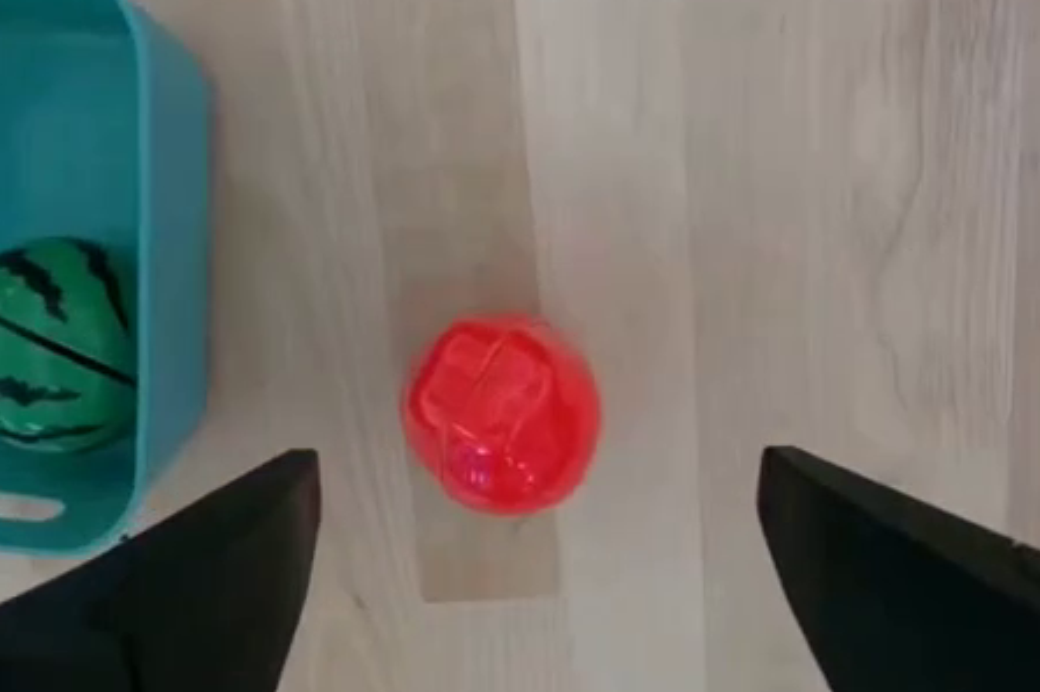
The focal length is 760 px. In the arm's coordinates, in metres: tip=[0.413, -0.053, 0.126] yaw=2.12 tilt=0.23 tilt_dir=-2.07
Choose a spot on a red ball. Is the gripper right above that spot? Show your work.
Red ball: at (500, 407)
Spot straight below the gripper: (545, 371)
Error right in the picture ≈ -0.011 m
Error up in the picture ≈ -0.008 m
Picture right, in the arm's axes = (cos(yaw), sin(yaw)) = (cos(2.12), sin(2.12)) = (-0.522, 0.853)
Picture up, in the arm's axes = (-sin(yaw), cos(yaw)) = (-0.853, -0.522)
Move = error right * picture right + error up * picture up = -0.011 * (-0.522, 0.853) + (-0.008) * (-0.853, -0.522) = (0.013, -0.005) m
Target = tip + move = (0.413, -0.053) + (0.013, -0.005) = (0.426, -0.058) m
Distance to move = sqrt(0.013^2 + (-0.005)^2) = 0.014 m
Lined up (within 0.02 m)? 0.014 < 0.02, so yes
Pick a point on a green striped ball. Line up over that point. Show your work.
Green striped ball: at (40, 335)
Spot straight below the gripper: (545, 371)
Error right in the picture ≈ -0.128 m
Error up in the picture ≈ 0.009 m
Picture right, in the arm's axes = (cos(yaw), sin(yaw)) = (cos(2.12), sin(2.12)) = (-0.522, 0.853)
Picture up, in the arm's axes = (-sin(yaw), cos(yaw)) = (-0.853, -0.522)
Move = error right * picture right + error up * picture up = -0.128 * (-0.522, 0.853) + 0.009 * (-0.853, -0.522) = (0.059, -0.114) m
Target = tip + move = (0.413, -0.053) + (0.059, -0.114) = (0.472, -0.167) m
Distance to move = sqrt(0.059^2 + (-0.114)^2) = 0.128 m
Already lined up (within 0.02 m)? 0.128 >= 0.02, so no
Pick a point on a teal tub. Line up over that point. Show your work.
Teal tub: at (22, 98)
Spot straight below the gripper: (545, 371)
Error right in the picture ≈ -0.164 m
Error up in the picture ≈ 0.076 m
Picture right, in the arm's axes = (cos(yaw), sin(yaw)) = (cos(2.12), sin(2.12)) = (-0.522, 0.853)
Picture up, in the arm's axes = (-sin(yaw), cos(yaw)) = (-0.853, -0.522)
Move = error right * picture right + error up * picture up = -0.164 * (-0.522, 0.853) + 0.076 * (-0.853, -0.522) = (0.021, -0.180) m
Target = tip + move = (0.413, -0.053) + (0.021, -0.180) = (0.434, -0.233) m
Distance to move = sqrt(0.021^2 + (-0.180)^2) = 0.181 m
Already lined up (within 0.02 m)? 0.181 >= 0.02, so no
